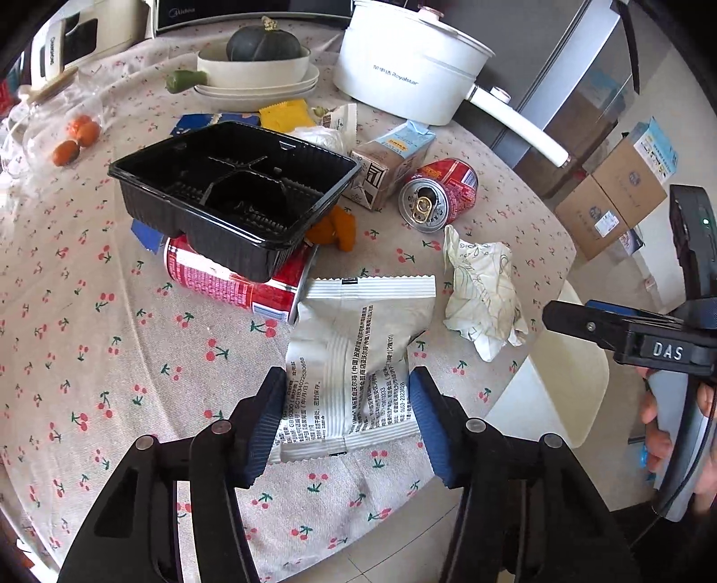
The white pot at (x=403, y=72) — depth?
26.5 cm
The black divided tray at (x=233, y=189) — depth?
12.9 cm
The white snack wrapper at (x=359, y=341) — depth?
12.0 cm
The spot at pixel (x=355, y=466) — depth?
14.1 cm
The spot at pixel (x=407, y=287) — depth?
12.9 cm
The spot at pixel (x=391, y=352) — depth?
12.1 cm
